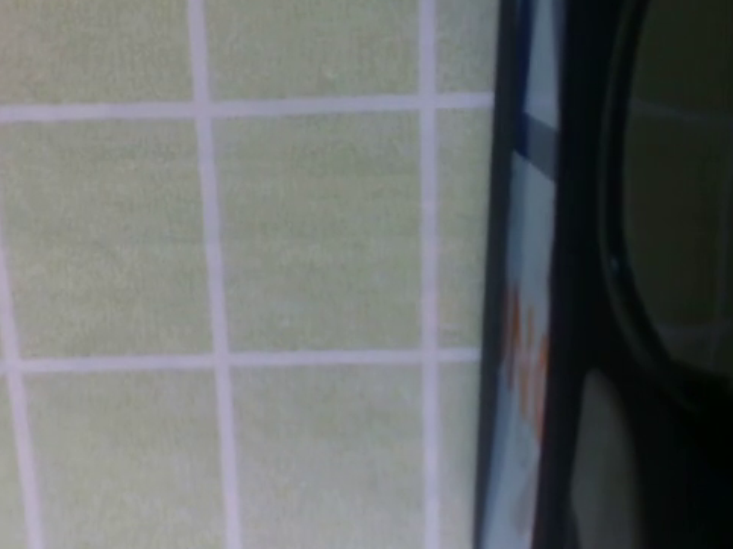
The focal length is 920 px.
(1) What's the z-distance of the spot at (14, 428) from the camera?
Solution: ~0.177 metres
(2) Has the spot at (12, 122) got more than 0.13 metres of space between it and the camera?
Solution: Yes
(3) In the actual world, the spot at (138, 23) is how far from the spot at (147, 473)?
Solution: ~0.086 metres
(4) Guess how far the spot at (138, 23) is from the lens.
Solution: ~0.158 metres
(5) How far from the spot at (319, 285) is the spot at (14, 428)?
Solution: ~0.066 metres
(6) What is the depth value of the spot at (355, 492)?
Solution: ~0.182 metres
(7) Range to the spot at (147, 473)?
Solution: ~0.180 metres
